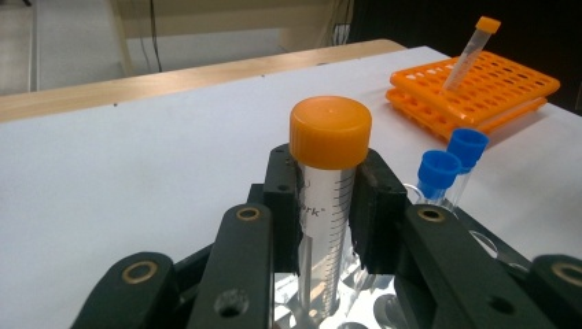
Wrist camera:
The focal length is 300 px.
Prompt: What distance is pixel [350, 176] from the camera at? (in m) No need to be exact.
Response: Depth: 0.09 metres.

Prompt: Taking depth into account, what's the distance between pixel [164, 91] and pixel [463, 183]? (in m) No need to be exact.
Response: Roughly 0.39 metres in a straight line.

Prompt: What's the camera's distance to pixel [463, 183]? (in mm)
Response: Roughly 156 millimetres.

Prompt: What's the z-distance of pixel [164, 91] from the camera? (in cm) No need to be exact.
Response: Somewhere near 42 centimetres.

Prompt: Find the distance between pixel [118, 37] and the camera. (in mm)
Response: The camera is 1345 millimetres from pixel [118, 37].

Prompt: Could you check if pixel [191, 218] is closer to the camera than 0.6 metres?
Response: yes

